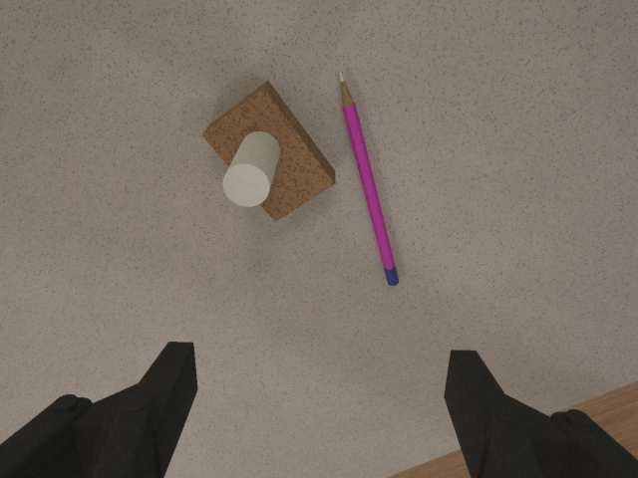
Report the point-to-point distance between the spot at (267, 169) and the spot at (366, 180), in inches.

3.2

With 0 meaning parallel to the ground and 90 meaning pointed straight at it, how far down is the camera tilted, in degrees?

60

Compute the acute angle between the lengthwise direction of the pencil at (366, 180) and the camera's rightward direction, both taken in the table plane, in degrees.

74

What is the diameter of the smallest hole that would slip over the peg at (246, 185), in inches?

0.9

